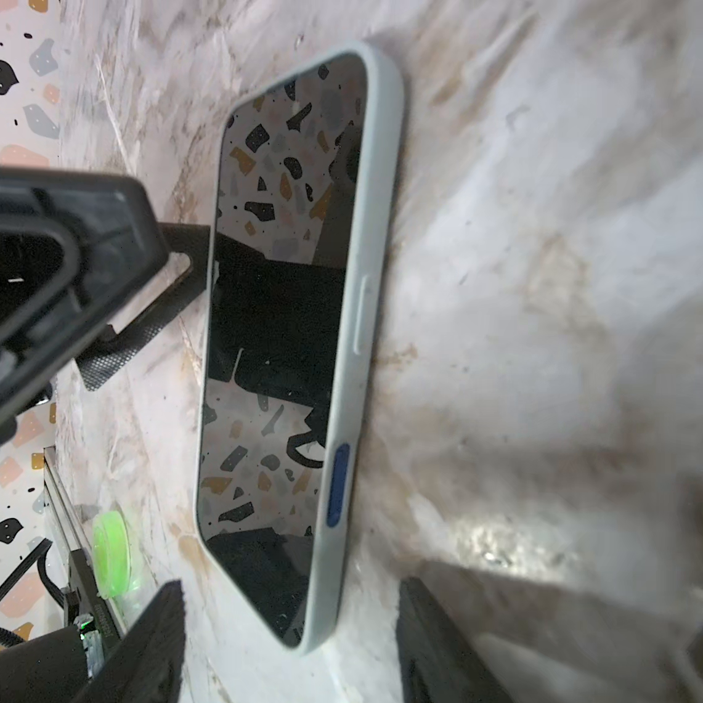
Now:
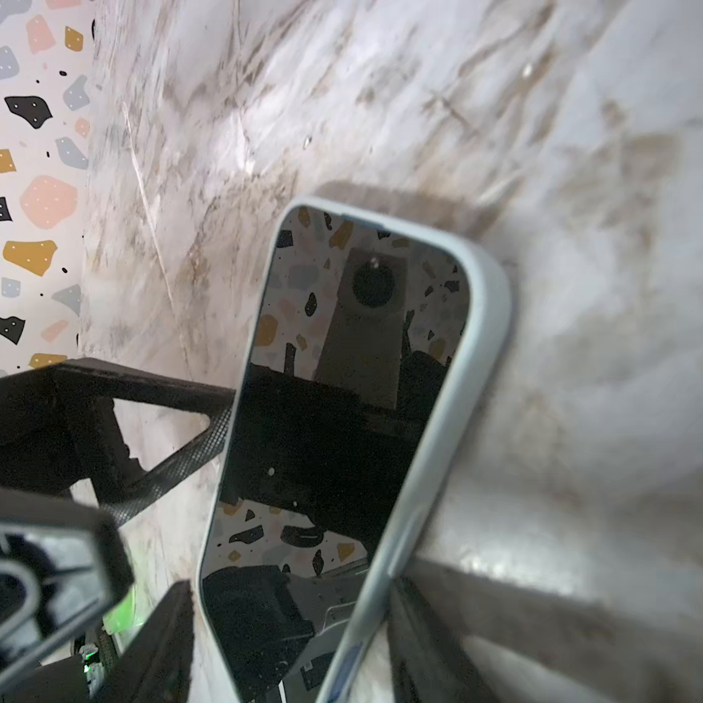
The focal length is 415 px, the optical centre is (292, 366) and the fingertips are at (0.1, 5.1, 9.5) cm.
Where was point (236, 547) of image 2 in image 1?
[227, 475]
